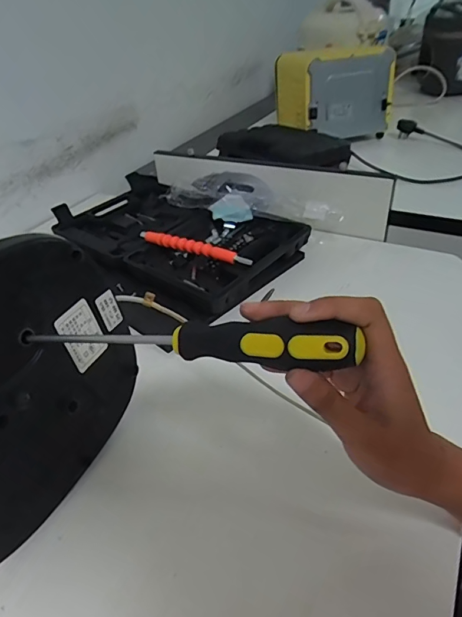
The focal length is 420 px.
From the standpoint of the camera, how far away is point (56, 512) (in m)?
0.325

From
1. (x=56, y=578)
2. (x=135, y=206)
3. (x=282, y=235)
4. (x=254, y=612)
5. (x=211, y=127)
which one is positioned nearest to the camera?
(x=254, y=612)

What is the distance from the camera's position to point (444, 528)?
29.6 centimetres

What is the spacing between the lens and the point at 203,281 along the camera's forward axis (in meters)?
0.509

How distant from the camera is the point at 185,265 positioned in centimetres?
54.7

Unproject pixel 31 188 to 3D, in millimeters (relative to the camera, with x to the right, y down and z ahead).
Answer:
(-333, -200, 707)

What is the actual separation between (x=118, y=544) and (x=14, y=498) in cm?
7.9

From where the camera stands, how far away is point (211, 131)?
116.7cm

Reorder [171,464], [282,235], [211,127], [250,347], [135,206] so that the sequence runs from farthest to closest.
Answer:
1. [211,127]
2. [135,206]
3. [282,235]
4. [171,464]
5. [250,347]

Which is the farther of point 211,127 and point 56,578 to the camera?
point 211,127

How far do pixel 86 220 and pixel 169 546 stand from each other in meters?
0.503

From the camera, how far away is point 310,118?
0.870m

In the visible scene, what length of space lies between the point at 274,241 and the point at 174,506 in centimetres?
35.4

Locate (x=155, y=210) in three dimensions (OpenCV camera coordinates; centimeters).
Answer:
(-12.5, -16.3, 70.3)

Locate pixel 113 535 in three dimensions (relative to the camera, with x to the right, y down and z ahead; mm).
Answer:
(-86, 166, 311)

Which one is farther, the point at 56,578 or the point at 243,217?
the point at 243,217

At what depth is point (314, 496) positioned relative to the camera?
1.043 ft

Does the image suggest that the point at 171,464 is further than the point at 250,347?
Yes

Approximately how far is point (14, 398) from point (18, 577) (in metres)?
0.127

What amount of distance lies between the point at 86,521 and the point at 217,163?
53.9 cm

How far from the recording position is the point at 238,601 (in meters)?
0.269

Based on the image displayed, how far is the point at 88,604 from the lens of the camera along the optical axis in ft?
0.915

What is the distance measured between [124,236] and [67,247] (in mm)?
334
